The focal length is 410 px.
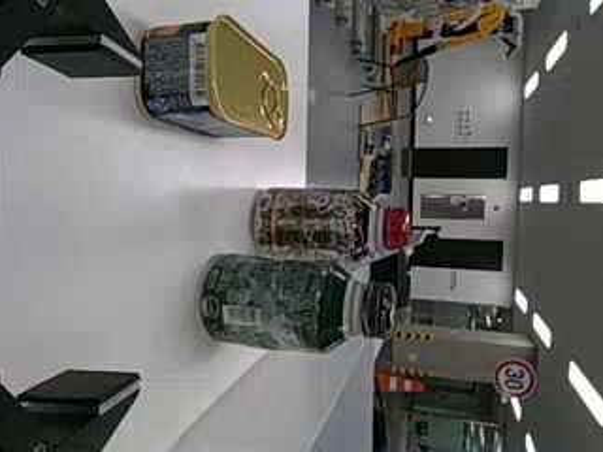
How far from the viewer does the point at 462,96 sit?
311.44 inches

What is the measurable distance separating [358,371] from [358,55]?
4.341 metres

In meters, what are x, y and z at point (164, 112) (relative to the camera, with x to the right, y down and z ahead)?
(-0.073, -0.061, 0.225)

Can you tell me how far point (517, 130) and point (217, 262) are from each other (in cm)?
865.8

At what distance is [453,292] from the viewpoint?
340.02 inches

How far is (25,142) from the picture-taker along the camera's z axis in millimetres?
170

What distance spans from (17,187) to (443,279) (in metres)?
9.210

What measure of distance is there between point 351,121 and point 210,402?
4.125 metres

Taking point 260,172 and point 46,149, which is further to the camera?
point 260,172

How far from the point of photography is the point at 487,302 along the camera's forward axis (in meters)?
8.330

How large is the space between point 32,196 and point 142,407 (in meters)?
0.134

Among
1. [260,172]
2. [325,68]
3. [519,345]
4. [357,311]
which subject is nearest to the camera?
[357,311]

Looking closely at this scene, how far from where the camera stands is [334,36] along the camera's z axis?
3.616 metres

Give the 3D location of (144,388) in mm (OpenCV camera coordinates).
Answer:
(-89, 93, 241)

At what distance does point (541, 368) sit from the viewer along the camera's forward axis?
6.072 meters

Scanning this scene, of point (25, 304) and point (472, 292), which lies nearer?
point (25, 304)

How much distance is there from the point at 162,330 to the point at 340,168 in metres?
3.693

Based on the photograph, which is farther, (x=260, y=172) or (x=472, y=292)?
(x=472, y=292)

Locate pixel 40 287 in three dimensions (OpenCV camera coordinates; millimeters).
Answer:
(-108, 26, 179)

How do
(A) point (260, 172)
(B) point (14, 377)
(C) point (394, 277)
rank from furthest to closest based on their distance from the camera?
(C) point (394, 277) > (A) point (260, 172) > (B) point (14, 377)

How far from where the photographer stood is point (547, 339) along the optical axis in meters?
5.824

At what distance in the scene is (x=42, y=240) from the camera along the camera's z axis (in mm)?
179

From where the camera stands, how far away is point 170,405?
0.263 m
